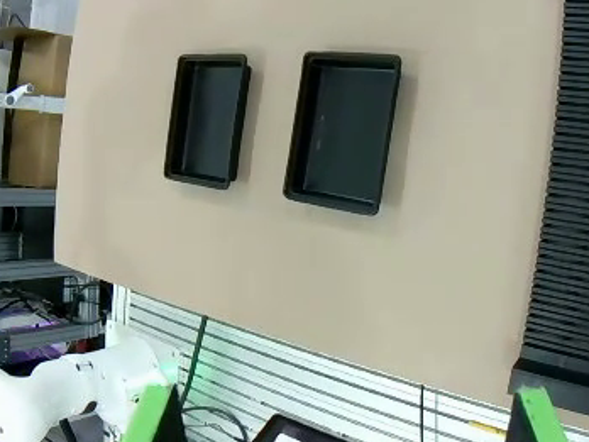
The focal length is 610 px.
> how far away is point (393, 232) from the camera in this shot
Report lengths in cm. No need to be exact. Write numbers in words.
Seventy-one centimetres.
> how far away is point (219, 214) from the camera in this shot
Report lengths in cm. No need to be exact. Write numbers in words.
Eighty-nine centimetres.
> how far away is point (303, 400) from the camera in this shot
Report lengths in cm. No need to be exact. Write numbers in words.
Ninety-seven centimetres.
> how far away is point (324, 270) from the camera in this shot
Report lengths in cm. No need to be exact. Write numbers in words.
Seventy-seven centimetres.
